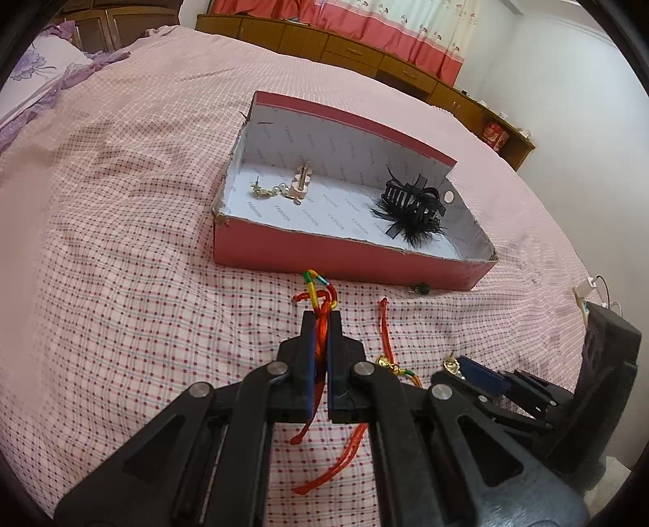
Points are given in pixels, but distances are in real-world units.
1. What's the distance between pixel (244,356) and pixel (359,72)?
234.0cm.
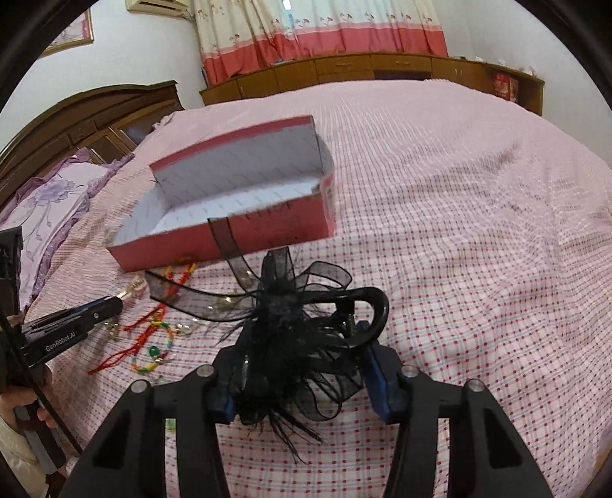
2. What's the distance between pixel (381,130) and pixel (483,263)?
33.7cm.
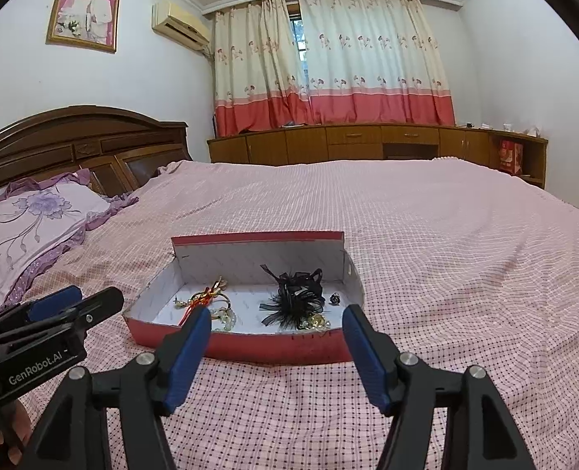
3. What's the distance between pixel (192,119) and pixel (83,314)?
235.5cm.
